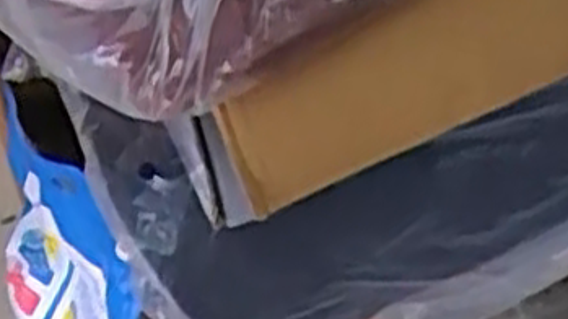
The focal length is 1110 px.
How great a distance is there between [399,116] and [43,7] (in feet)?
0.939

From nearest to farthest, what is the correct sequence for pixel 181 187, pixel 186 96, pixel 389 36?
pixel 186 96, pixel 389 36, pixel 181 187

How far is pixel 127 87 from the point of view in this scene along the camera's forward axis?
78.3 centimetres

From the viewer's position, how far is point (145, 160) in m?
1.191

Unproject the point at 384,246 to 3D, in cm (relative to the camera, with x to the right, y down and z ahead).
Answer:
(11.1, 9.6, 121.7)

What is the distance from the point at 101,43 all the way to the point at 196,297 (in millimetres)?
428

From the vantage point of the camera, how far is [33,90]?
4.689 ft

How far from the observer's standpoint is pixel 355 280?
123.1 centimetres

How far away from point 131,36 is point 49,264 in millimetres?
848

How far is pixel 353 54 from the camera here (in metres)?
0.860

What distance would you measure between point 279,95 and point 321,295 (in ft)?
1.376

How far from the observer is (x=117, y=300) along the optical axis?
52.95 inches

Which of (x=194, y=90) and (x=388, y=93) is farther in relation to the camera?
(x=388, y=93)

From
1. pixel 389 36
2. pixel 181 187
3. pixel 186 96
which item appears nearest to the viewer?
pixel 186 96

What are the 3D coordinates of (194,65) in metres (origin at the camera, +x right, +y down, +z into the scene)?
(-0.063, -0.066, 0.781)

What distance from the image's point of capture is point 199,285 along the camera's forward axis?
1.132 m

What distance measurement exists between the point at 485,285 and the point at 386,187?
19.9cm

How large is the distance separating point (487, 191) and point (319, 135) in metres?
0.368

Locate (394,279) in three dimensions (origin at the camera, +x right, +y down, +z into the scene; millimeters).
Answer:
(123, 133, 1236)

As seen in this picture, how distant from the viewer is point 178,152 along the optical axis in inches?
45.86

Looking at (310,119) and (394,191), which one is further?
(394,191)

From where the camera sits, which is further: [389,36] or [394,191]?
[394,191]

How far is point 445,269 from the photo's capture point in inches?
48.57
